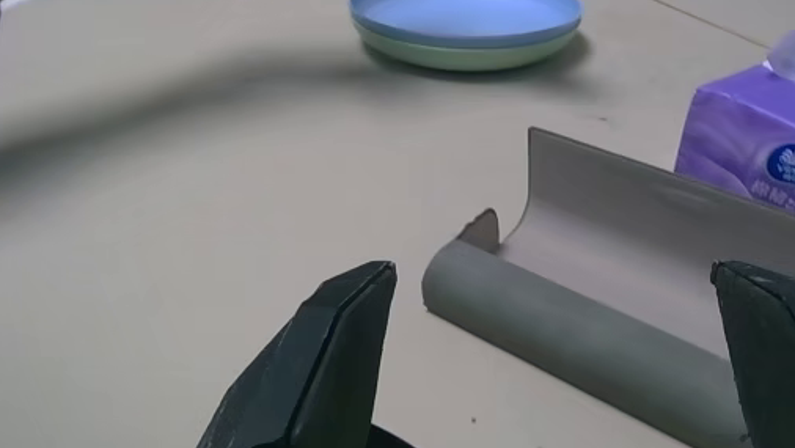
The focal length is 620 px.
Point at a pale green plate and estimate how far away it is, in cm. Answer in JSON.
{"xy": [450, 58], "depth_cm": 44.6}
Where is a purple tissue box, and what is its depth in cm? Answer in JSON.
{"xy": [773, 140], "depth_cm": 29.1}
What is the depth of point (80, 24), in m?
0.51
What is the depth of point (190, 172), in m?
0.34
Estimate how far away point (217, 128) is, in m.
0.38
